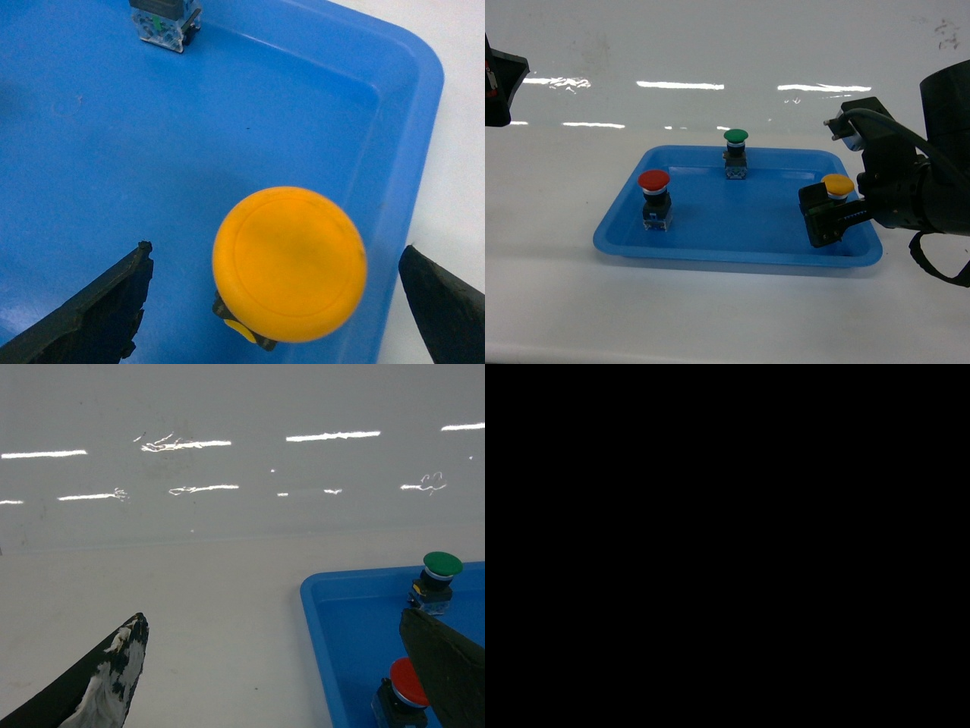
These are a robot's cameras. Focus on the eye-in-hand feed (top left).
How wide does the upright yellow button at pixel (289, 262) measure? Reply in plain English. The estimated width of the upright yellow button at pixel (289, 262) is 1.5 inches.
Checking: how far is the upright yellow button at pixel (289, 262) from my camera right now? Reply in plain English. Measured from the camera, the upright yellow button at pixel (289, 262) is 2.9 inches away.
